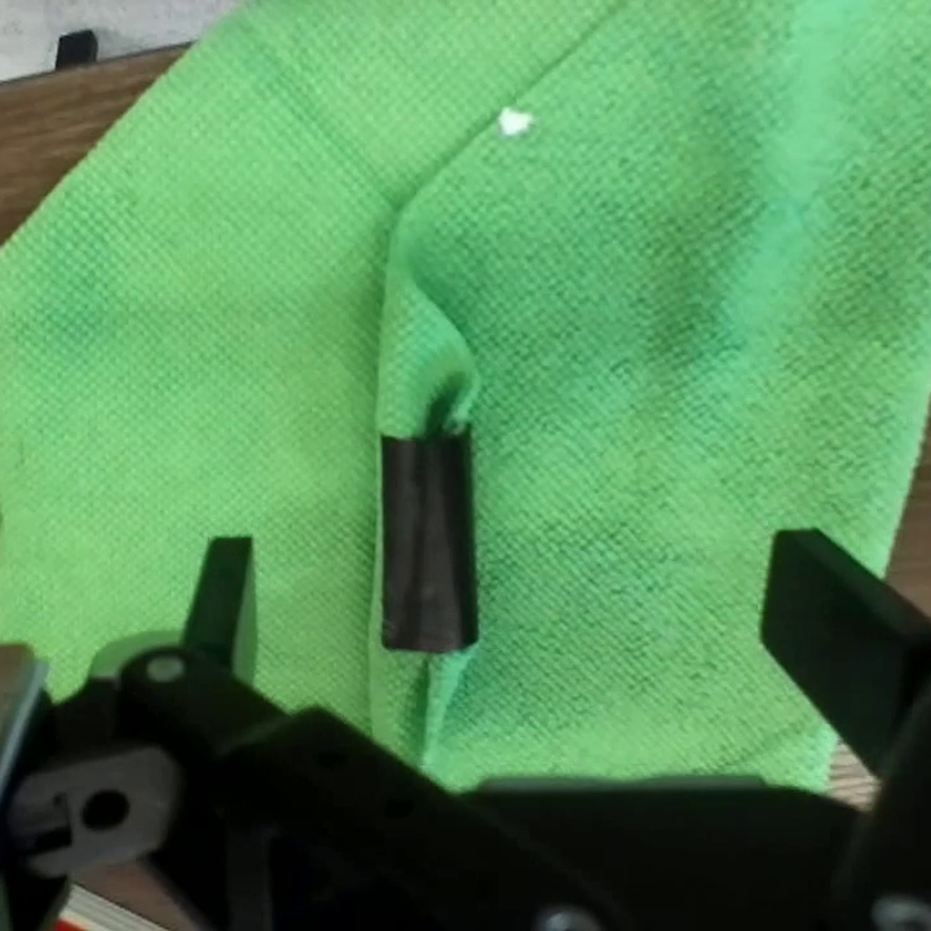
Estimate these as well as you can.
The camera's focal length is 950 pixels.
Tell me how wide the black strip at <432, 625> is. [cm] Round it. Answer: The black strip at <432, 625> has a width of 2 cm.
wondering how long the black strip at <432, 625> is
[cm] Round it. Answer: At full length, the black strip at <432, 625> measures close to 5 cm.
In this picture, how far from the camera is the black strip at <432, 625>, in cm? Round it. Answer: From the viewpoint of this photo, the black strip at <432, 625> is 21 cm away.
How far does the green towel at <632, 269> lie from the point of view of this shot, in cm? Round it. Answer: Seen from the camera, the green towel at <632, 269> lies at a depth of 19 cm.
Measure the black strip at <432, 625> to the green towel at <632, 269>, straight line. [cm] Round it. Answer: The distance separating the black strip at <432, 625> and the green towel at <632, 269> is roughly 9 cm.
